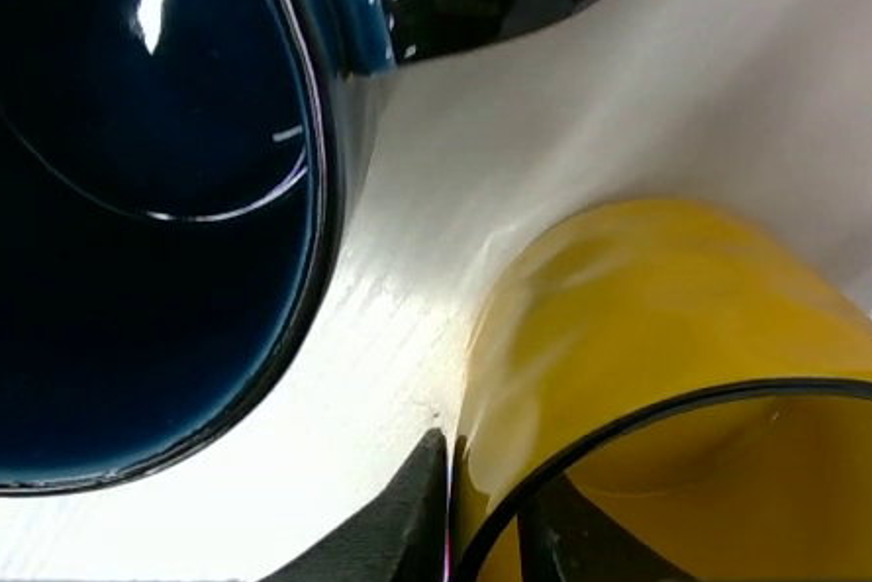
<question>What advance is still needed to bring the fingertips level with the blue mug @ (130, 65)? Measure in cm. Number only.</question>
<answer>5.8</answer>
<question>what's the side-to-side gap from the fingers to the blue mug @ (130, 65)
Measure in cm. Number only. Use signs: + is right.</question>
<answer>-6.8</answer>
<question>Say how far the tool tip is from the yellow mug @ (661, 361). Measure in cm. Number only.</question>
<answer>5.7</answer>
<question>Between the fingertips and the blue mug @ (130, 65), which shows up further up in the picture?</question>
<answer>the blue mug @ (130, 65)</answer>
